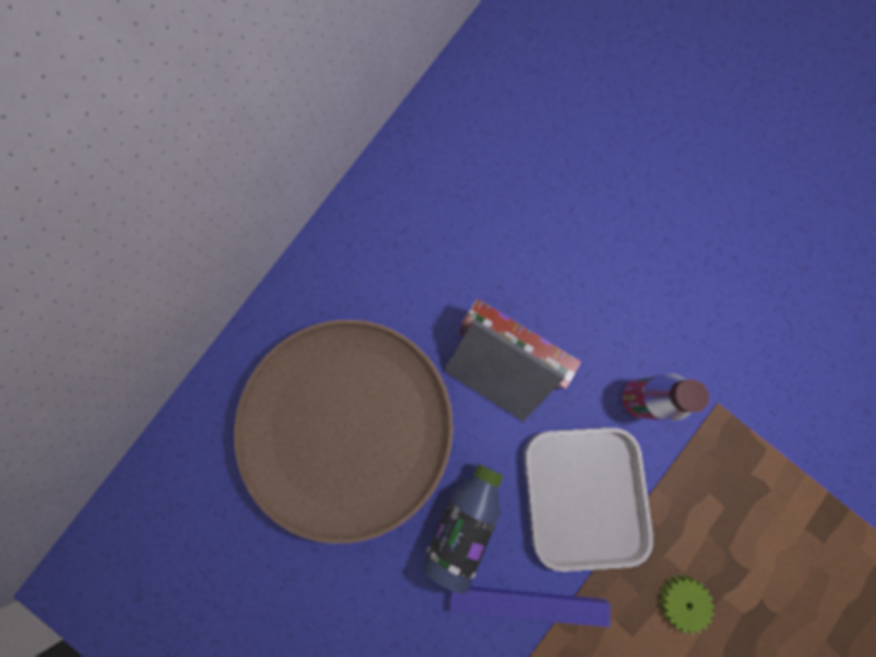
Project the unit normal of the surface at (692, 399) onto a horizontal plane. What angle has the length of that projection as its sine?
1°
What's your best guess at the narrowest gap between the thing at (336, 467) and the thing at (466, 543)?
1.8 centimeters
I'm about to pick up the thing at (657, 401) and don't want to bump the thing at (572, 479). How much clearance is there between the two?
2.0 centimeters
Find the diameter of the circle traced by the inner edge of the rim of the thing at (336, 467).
22.7 centimeters
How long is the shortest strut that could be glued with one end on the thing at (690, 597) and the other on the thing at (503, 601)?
5.5 centimeters
